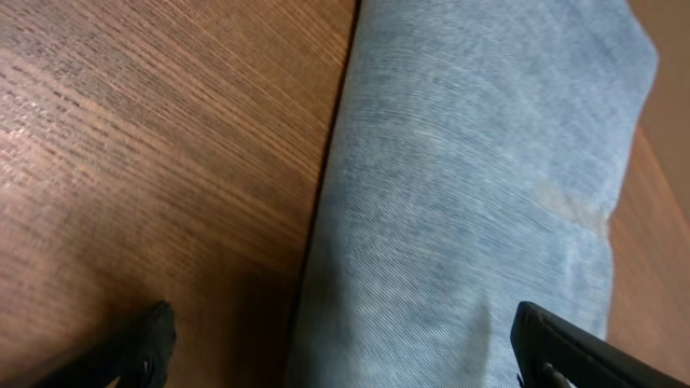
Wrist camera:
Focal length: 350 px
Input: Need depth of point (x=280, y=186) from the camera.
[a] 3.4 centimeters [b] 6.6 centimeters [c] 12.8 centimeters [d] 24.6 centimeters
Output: c
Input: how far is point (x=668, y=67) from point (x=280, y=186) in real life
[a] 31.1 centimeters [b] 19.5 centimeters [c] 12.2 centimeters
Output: a
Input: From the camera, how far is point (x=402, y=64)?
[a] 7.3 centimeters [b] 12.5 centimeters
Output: b
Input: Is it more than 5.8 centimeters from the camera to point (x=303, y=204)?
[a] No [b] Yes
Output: b
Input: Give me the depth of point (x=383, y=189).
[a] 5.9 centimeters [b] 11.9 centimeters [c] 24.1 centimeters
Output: b
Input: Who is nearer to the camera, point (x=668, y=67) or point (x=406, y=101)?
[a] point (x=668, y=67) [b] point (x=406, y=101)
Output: b
